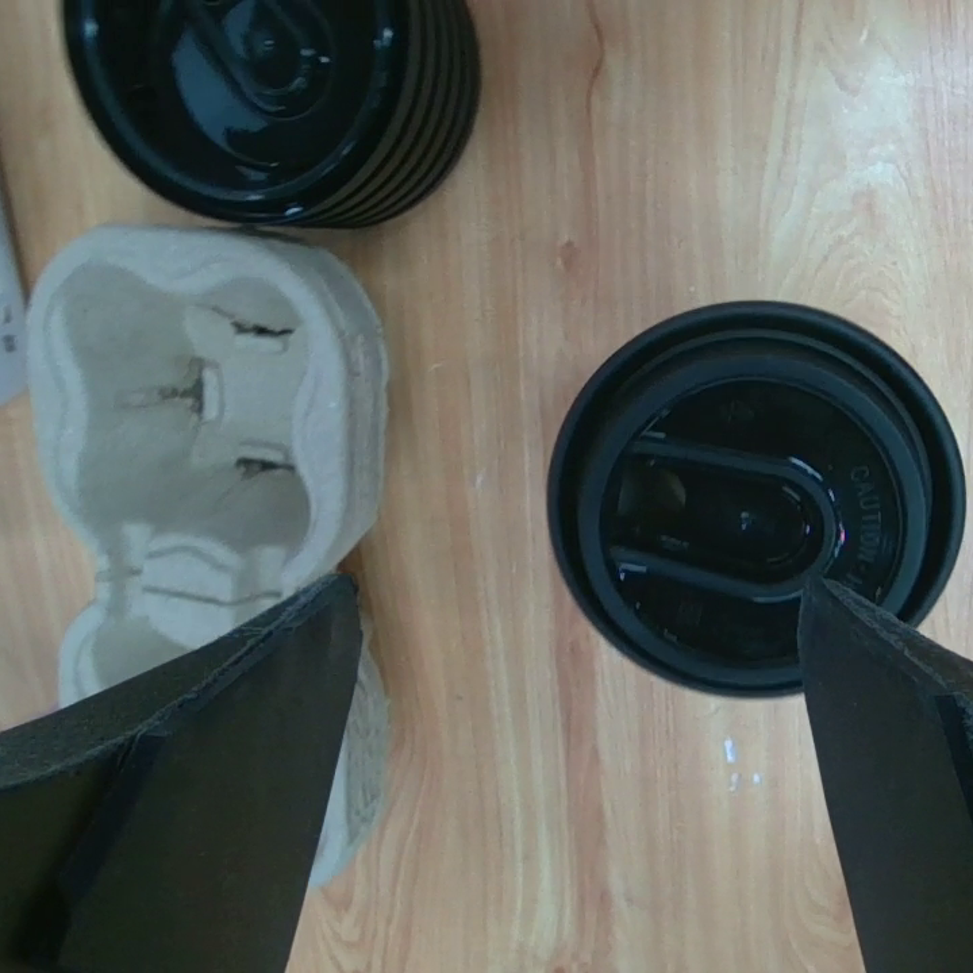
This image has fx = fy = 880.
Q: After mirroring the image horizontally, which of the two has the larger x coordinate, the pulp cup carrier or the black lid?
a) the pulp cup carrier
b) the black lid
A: a
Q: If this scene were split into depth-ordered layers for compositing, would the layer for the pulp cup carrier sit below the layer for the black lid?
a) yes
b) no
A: a
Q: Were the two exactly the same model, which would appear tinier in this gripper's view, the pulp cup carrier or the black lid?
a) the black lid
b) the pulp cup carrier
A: b
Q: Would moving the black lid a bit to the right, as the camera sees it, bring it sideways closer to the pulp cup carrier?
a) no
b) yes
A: a
